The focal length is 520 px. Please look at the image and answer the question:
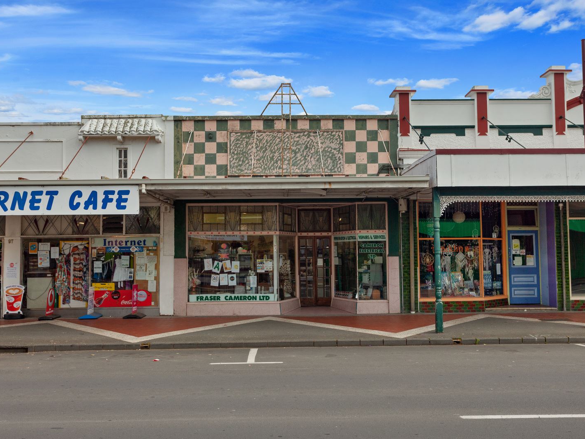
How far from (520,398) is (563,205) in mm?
10854

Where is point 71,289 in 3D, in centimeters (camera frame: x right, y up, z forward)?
(-683, -216, 1605)

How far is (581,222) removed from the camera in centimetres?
1591

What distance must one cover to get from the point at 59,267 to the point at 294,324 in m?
7.65

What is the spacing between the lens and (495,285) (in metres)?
16.5

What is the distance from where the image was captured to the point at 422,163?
14131 millimetres

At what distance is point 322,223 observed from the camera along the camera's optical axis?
55.9ft

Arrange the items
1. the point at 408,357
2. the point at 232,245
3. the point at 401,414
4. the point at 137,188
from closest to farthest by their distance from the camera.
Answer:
the point at 401,414, the point at 408,357, the point at 137,188, the point at 232,245

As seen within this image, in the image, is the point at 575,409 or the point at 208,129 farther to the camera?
the point at 208,129

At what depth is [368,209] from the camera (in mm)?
16015

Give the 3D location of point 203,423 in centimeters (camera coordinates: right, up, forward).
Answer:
(-105, -240, 608)

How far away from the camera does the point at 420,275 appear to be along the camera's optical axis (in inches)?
630

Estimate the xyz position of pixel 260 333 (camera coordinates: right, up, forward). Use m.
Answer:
(-0.80, -2.81, 12.71)

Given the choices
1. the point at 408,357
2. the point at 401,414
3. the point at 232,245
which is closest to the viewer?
the point at 401,414

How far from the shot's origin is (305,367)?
30.5ft

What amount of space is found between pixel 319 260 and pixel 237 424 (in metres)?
11.2

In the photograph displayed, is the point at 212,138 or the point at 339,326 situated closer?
the point at 339,326

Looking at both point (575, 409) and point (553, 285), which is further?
point (553, 285)

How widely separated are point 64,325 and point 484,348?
36.2 feet

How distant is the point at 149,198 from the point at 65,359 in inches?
230

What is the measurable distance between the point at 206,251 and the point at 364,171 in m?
5.55

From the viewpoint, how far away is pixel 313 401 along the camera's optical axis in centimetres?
694

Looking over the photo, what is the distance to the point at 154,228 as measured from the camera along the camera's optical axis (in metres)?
16.0
